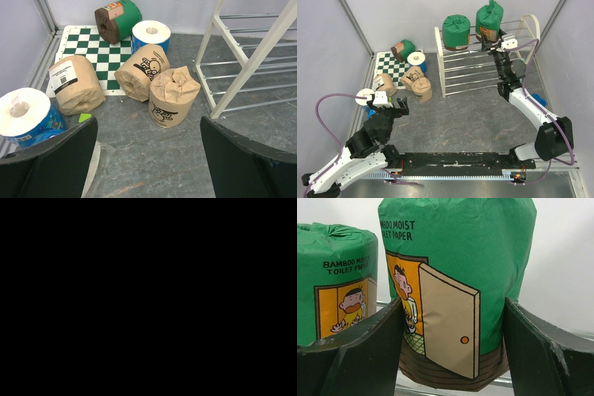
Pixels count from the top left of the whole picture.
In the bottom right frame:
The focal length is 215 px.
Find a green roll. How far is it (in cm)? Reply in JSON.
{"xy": [455, 242], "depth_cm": 10.5}
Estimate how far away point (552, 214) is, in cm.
43.5
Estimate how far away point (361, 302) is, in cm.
18.3
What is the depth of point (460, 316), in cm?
11.7
